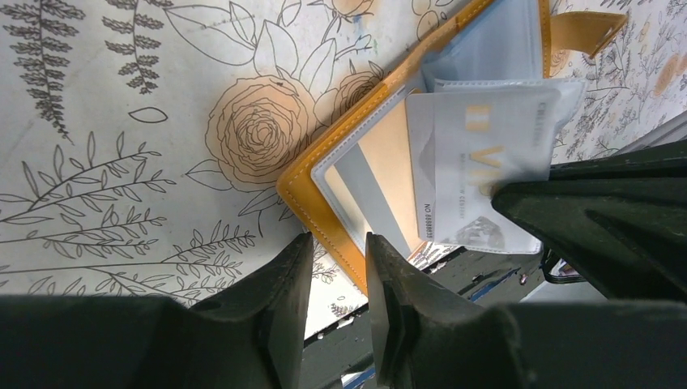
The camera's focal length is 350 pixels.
Prompt: How far into the scene is the spot at pixel x=129, y=27, counting from the camera (cm)?
Response: 8.6

Prompt: what depth is the spot at pixel x=91, y=135 at
I need it in cm.
Response: 9.1

Prompt: the spot at pixel x=46, y=291 further than 7 centimetres from cam
Reply YES or NO.
Response: YES

Prompt: What's the camera's distance to the spot at pixel x=251, y=170 (cm)?
Response: 12.2

Prompt: Does the spot at pixel x=19, y=122 appear closer to the camera than the spot at pixel x=383, y=200 in this picture? Reply YES or NO.
Response: YES

Prompt: Checking: how far is the spot at pixel x=298, y=341 from my camera right now (cm)?
Response: 10.4

